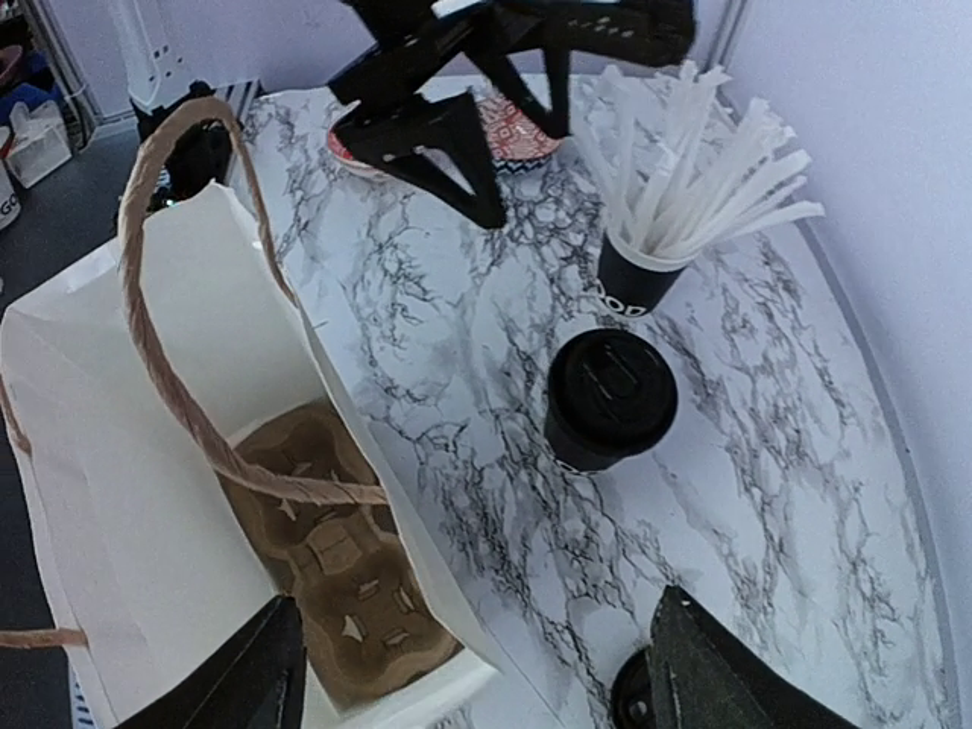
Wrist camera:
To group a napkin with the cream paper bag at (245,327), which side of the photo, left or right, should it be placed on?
Left.
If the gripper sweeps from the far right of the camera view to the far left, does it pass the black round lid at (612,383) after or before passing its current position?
Before.
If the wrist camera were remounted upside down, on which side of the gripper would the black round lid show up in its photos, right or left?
Left.
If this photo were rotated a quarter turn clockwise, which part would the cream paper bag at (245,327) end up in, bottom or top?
Top.
